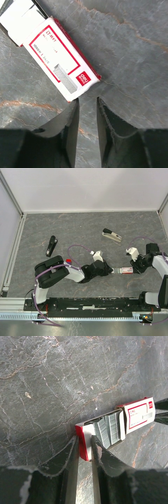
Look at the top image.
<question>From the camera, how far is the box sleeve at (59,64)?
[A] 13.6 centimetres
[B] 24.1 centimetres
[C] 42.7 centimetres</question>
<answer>[A] 13.6 centimetres</answer>
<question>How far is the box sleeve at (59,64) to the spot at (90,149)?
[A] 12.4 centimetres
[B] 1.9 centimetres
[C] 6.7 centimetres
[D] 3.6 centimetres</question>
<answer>[A] 12.4 centimetres</answer>
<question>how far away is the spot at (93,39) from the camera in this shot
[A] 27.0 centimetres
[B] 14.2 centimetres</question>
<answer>[B] 14.2 centimetres</answer>
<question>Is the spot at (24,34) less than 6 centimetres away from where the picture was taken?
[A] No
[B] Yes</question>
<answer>[A] No</answer>
